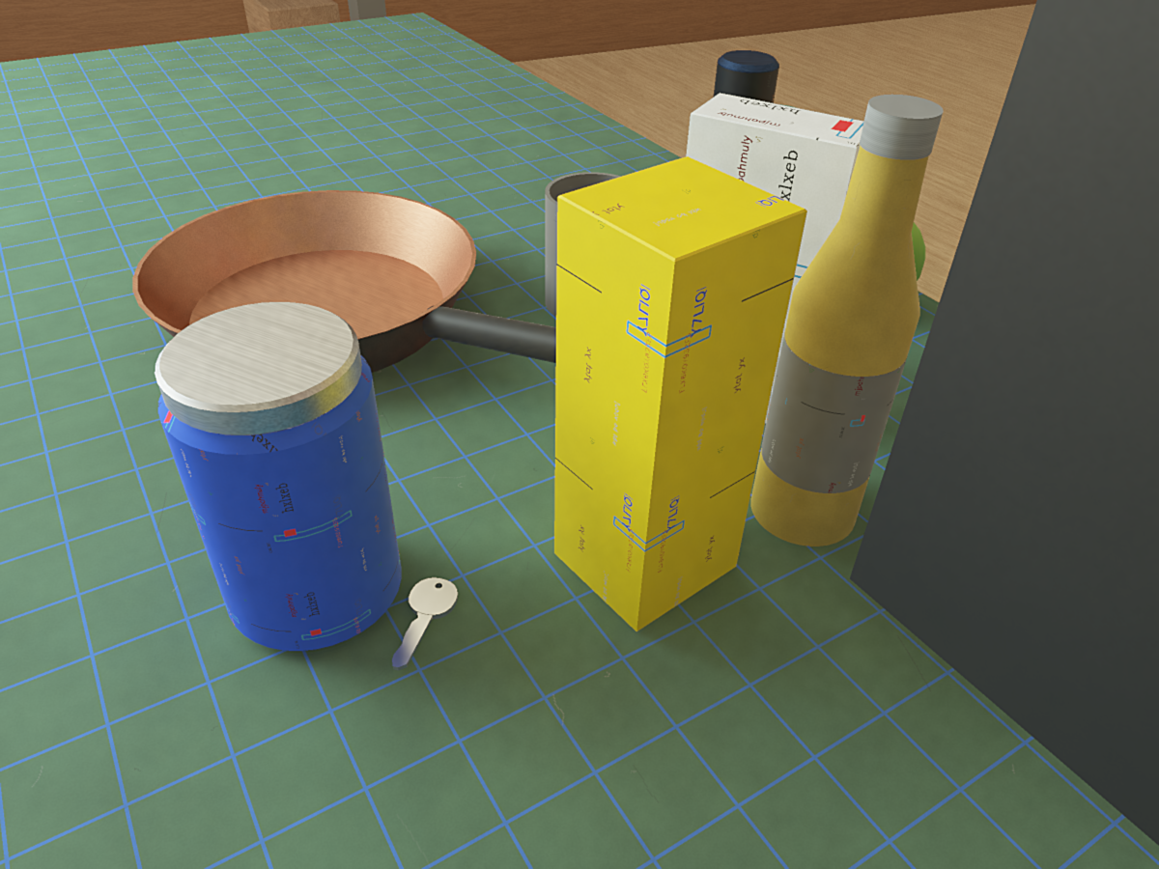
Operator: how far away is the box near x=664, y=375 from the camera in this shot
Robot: 33.8 cm
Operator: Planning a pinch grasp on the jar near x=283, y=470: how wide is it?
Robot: 8.3 cm
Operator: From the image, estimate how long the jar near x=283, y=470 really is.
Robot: 16.2 cm
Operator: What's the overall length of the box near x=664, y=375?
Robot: 21.7 cm
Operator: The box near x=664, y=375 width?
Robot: 9.8 cm
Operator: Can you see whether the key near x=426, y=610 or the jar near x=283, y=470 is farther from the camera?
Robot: the key
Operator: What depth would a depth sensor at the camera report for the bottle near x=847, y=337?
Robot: 40.1 cm
